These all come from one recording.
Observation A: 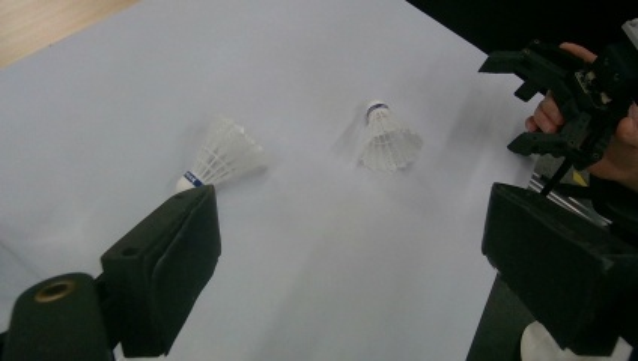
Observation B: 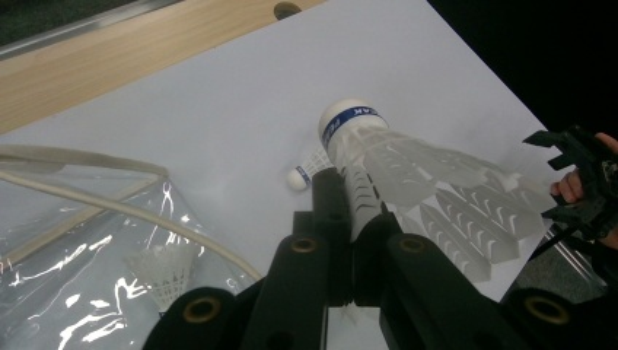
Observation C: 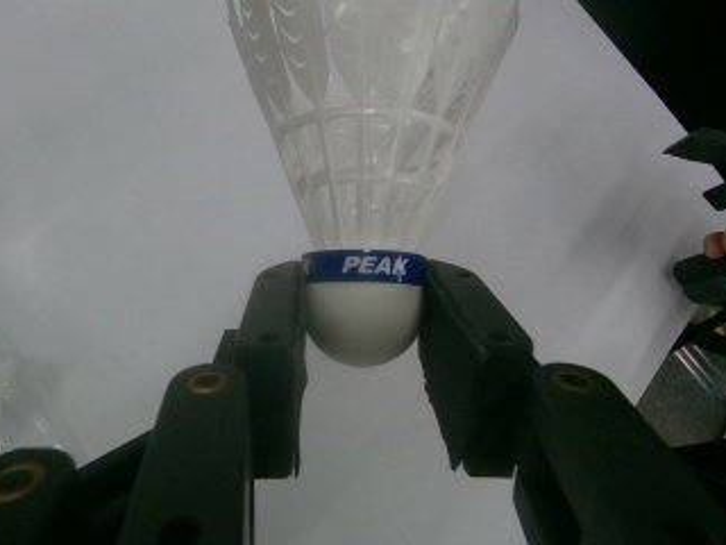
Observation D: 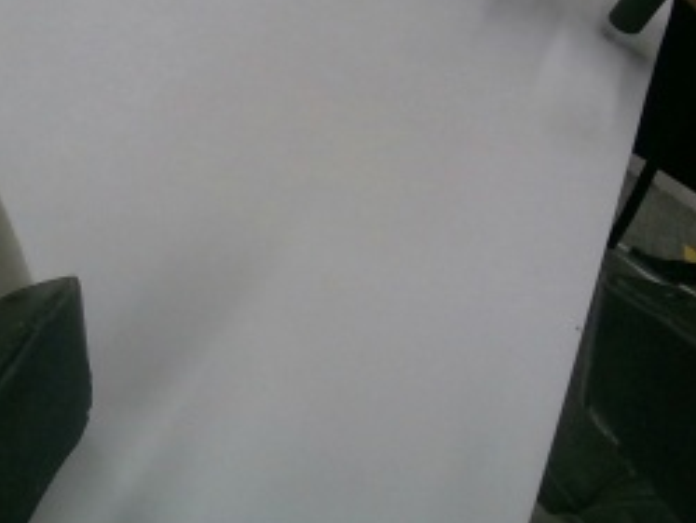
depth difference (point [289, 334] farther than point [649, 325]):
122 millimeters
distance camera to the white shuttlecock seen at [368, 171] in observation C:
83 millimeters
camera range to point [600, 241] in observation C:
412 millimeters
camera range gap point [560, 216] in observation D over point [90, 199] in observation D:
105 millimeters
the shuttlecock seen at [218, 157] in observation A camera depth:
273 millimeters
